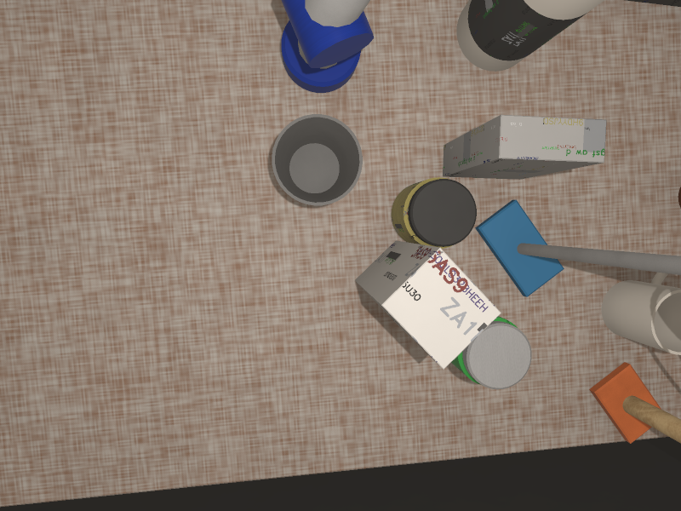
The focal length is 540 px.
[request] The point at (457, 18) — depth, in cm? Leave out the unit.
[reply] 60.5
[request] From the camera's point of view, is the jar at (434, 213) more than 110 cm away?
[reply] no
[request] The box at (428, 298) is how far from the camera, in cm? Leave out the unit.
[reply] 42.6
